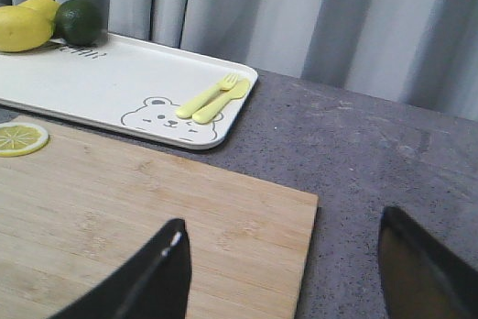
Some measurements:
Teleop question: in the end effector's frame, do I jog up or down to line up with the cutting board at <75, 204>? Down
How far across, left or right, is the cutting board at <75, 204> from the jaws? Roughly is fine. Left 173 millimetres
